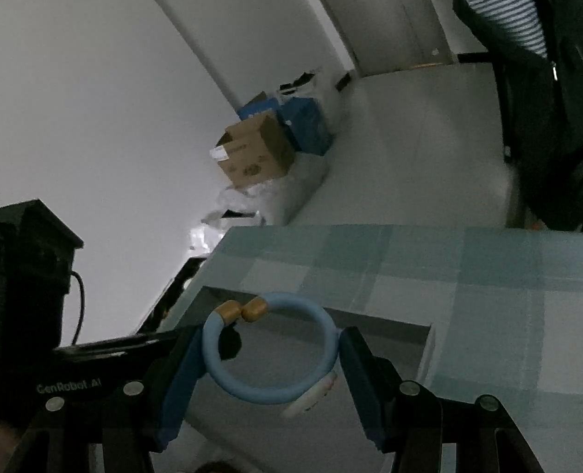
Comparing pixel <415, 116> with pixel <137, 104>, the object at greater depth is pixel <415, 116>.
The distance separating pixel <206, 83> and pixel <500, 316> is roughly 51.9 inches.
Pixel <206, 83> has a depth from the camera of 43.7 inches.
